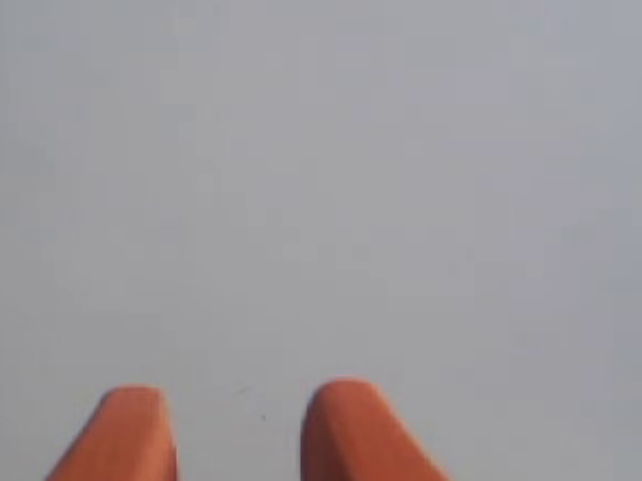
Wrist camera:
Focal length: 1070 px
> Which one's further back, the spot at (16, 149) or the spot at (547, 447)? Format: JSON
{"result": "spot at (547, 447)"}
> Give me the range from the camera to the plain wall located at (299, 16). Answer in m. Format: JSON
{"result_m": 0.617}
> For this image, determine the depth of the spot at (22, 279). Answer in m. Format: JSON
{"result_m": 0.655}
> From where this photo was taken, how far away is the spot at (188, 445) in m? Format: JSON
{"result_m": 0.703}
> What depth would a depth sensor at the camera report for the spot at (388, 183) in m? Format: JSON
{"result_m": 0.659}
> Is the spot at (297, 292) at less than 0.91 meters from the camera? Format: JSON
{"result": true}
